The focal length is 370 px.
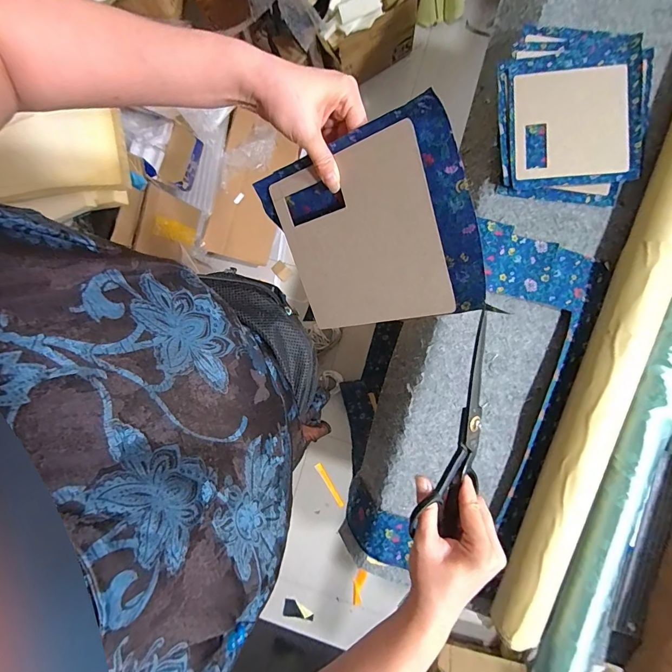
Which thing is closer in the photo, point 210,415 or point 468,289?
point 210,415

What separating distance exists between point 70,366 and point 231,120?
1.343 meters

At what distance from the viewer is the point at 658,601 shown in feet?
2.002

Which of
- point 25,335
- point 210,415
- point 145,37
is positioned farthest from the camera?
point 145,37

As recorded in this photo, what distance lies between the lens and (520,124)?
63.8 cm

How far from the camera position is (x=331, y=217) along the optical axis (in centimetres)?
39.7

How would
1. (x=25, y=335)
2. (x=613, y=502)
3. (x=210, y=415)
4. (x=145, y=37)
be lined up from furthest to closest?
(x=613, y=502) → (x=145, y=37) → (x=210, y=415) → (x=25, y=335)

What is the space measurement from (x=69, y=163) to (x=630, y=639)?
4.436 ft

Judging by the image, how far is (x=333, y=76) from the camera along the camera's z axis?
0.335 m

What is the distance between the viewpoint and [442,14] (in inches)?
53.62

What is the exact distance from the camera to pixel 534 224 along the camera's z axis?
66.4 cm

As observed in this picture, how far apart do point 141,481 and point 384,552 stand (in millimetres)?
623

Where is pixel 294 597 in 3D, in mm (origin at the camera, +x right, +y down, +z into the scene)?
(-168, 1060, 1496)

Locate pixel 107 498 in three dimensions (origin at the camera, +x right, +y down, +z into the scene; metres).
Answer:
(-0.106, 0.075, 0.171)

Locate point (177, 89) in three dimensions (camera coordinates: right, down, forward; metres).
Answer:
(-0.140, -0.219, 0.327)

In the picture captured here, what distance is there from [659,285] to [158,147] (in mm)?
1103

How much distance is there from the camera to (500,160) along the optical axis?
653 millimetres

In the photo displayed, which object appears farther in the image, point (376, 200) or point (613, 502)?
point (613, 502)

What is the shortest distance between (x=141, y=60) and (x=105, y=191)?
581 millimetres

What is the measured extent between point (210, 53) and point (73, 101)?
5.07 inches

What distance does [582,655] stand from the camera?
2.027 ft

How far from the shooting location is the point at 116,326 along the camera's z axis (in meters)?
0.212

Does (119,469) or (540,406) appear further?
(540,406)
